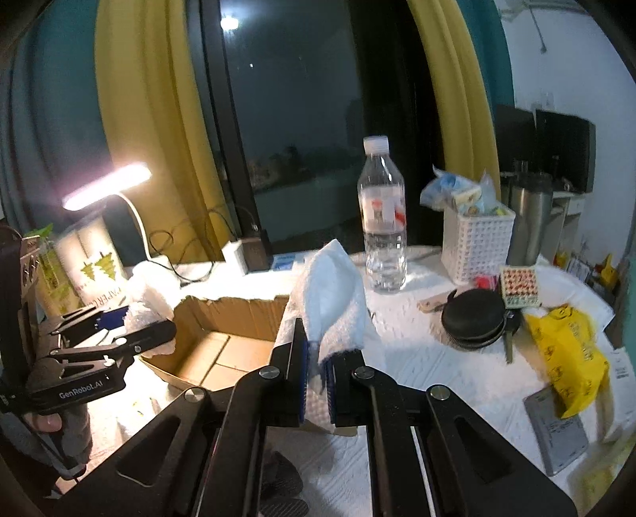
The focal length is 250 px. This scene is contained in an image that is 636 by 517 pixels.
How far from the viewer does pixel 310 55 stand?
633 millimetres

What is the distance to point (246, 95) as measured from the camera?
641 millimetres

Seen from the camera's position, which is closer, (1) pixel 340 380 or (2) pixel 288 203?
(1) pixel 340 380

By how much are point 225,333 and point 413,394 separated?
32.2 centimetres

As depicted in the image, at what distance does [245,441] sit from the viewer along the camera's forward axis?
0.150ft

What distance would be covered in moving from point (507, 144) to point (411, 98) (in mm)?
676

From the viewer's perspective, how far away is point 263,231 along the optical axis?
42.4cm

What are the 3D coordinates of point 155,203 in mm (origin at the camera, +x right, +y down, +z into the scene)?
(-408, -147, 521)

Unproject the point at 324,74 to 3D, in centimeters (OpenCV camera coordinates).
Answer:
(3.6, -64.9, 67.9)

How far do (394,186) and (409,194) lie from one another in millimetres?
707

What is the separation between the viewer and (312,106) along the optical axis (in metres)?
0.722

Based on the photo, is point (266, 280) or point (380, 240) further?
point (266, 280)

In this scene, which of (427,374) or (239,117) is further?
(239,117)

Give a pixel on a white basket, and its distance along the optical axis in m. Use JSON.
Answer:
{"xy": [475, 247], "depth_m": 0.303}

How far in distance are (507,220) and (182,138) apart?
0.734 metres

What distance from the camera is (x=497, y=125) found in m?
0.858

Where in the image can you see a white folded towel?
(332, 302)

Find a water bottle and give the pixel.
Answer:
[384, 215]

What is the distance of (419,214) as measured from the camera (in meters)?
0.936

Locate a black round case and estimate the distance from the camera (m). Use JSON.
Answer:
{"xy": [473, 318], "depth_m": 0.231}

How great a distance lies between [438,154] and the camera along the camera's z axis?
2.582 feet
